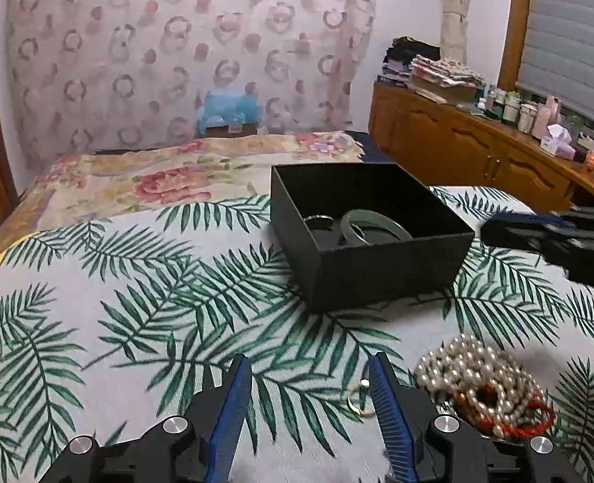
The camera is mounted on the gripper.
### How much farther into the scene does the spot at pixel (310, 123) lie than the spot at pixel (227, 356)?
By about 191.8 cm.

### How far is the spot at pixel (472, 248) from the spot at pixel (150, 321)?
I get 30.5 cm.

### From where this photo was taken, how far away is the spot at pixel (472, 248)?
Around 30.9 cm.

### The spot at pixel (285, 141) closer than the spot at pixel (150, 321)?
Nope.

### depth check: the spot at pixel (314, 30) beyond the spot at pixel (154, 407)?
Yep.

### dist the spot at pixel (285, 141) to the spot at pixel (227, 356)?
~129.3 cm

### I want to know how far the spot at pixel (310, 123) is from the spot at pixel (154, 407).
215.0 cm or so.

